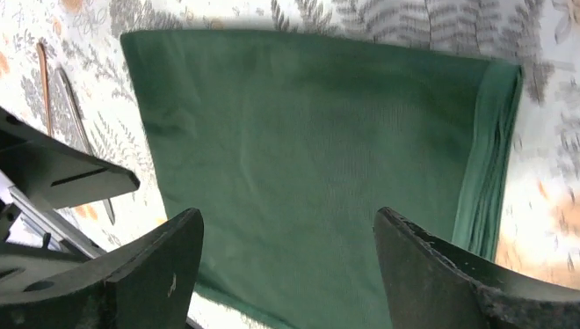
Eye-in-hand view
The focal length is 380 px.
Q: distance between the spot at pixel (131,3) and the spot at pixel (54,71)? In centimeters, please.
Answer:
17.0 cm
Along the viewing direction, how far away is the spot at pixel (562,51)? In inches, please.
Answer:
The camera is 5.3 in from the spot at pixel (562,51).
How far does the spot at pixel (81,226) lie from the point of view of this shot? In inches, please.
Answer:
21.3 in from the camera.
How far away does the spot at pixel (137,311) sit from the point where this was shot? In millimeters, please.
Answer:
86 mm.
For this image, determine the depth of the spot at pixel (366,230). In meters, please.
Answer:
It's roughly 0.222 m from the lens.
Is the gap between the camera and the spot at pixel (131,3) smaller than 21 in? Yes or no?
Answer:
yes
